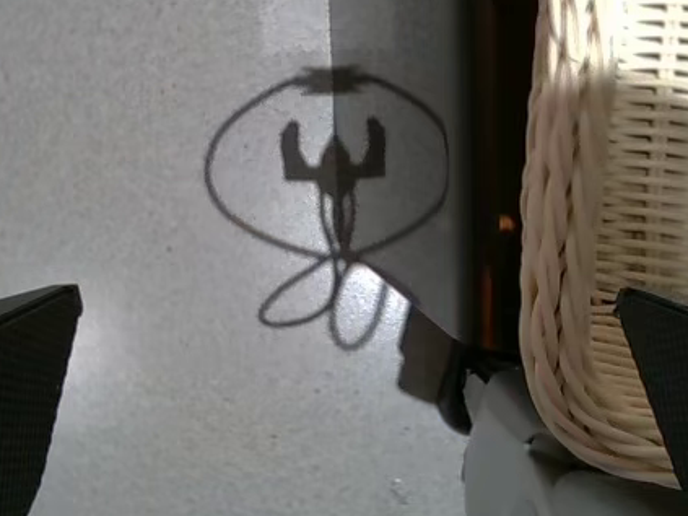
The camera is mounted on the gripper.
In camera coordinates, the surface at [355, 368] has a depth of 603 millimeters.
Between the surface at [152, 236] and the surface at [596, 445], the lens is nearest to the surface at [596, 445].
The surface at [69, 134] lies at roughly 577 millimeters from the camera.
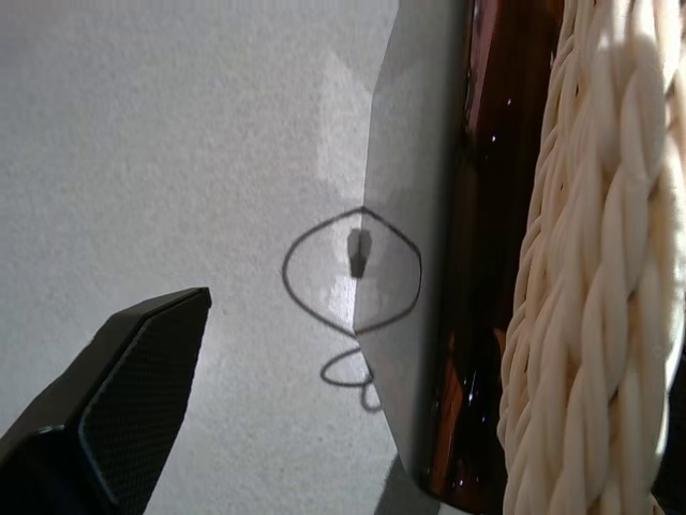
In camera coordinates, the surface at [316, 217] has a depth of 504 millimeters.
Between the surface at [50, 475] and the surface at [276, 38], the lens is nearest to the surface at [50, 475].
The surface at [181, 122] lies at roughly 526 millimeters from the camera.
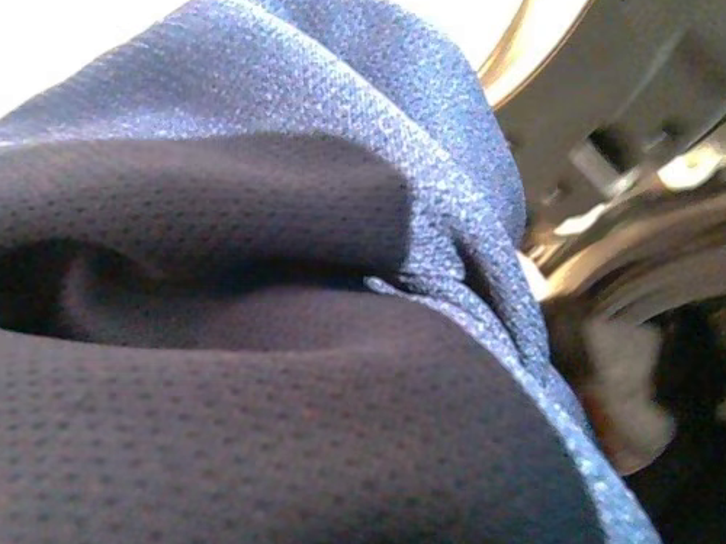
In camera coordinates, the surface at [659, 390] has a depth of 305 millimeters.
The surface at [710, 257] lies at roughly 251 millimeters from the camera.
